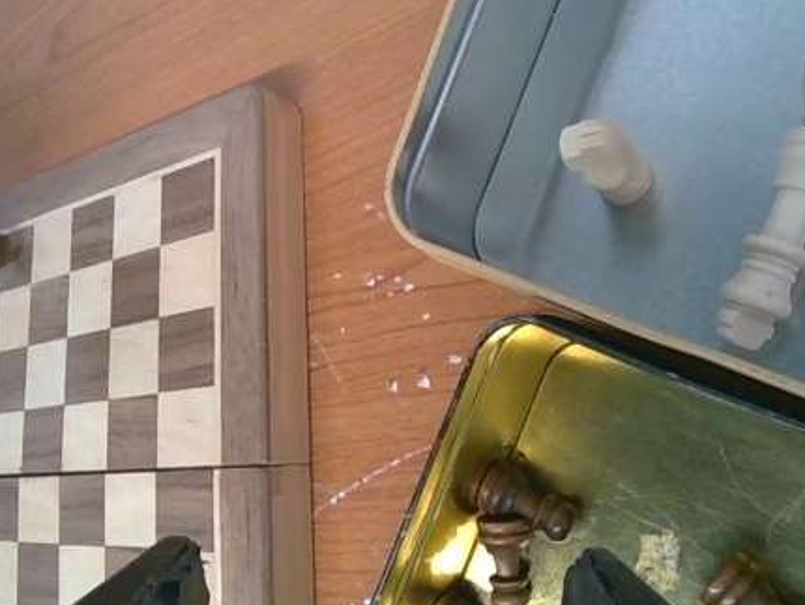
- fingers to the gold tin seen at 637,429 forward along the tool axis: 99 mm
- the gold tin seen at 637,429 left/right of gripper: Right
- L/R of the board seen at 102,392 w.r.t. gripper: Left
